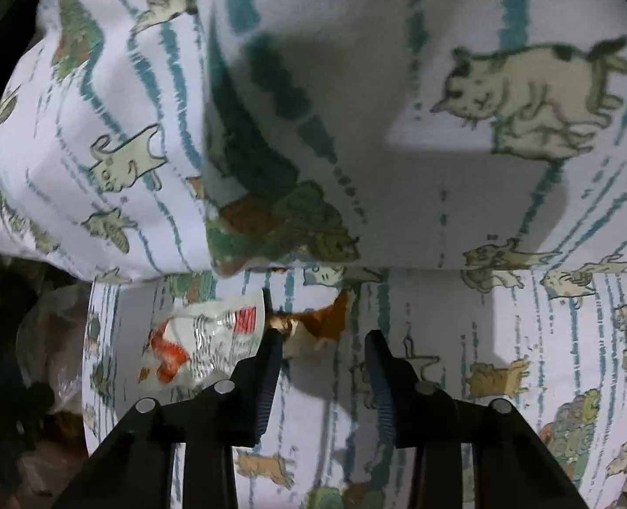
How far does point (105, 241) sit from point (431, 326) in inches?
8.53

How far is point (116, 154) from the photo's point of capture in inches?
3.84

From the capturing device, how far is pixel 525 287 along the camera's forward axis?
12.9 centimetres

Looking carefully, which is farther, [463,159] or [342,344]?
[342,344]

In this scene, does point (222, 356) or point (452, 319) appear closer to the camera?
point (452, 319)

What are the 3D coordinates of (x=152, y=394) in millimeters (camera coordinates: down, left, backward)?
(113, 134, -171)

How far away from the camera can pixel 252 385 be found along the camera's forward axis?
79mm

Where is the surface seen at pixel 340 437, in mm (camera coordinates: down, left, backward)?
(107, -15, -131)

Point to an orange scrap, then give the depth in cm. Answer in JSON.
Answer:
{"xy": [320, 325], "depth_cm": 14.8}

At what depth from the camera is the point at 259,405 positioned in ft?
0.238

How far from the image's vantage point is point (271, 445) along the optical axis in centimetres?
13.9

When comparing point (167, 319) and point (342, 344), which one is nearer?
point (342, 344)

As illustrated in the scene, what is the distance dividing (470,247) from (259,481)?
18.6 cm

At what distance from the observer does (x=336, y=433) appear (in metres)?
0.133

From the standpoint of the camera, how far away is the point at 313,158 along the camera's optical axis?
48mm

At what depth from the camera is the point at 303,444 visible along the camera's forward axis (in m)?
0.135

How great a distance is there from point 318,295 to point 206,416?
111 mm

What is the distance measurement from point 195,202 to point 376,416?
148 mm
